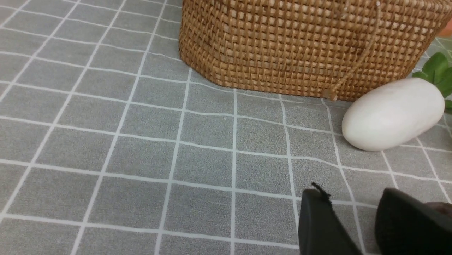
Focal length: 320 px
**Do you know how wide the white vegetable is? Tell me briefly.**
54 mm, roughly.

